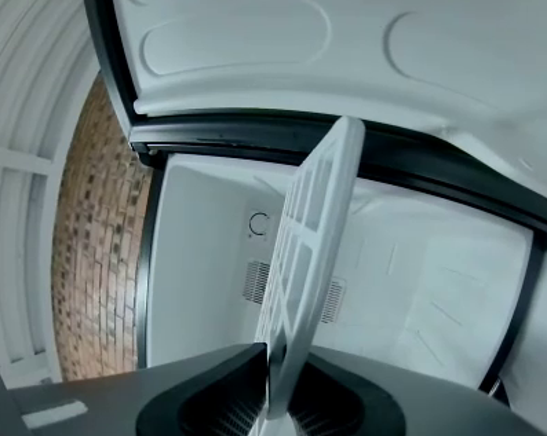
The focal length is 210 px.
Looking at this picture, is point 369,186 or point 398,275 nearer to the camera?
point 369,186

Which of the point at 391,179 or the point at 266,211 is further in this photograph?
the point at 266,211

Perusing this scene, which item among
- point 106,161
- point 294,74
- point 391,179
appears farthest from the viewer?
point 106,161

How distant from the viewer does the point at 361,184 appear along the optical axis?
0.18 m

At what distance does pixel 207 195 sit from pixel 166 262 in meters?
0.11

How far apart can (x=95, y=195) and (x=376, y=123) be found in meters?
1.08

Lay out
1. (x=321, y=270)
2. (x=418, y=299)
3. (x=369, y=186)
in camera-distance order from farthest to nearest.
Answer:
(x=418, y=299) > (x=369, y=186) > (x=321, y=270)

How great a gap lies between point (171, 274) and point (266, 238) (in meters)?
0.20

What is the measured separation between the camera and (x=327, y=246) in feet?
0.25

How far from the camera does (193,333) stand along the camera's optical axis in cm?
31.0

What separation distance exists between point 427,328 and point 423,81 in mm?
362

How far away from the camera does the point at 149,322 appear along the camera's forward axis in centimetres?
23.0

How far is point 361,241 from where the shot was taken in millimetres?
365

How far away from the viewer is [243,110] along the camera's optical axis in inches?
5.53

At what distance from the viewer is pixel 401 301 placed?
1.096 ft

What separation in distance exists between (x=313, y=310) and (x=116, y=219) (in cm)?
91.1

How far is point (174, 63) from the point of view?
0.13 meters

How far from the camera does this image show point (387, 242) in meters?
0.35

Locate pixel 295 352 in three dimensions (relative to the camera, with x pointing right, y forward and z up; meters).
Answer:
(0.010, 0.078, -0.058)

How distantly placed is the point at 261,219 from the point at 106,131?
95.2 cm

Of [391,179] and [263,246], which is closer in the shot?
[391,179]

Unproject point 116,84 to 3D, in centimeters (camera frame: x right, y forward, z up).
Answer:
(-13.8, 14.4, 12.3)

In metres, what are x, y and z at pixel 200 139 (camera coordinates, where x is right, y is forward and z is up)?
(-0.060, 0.164, 0.066)
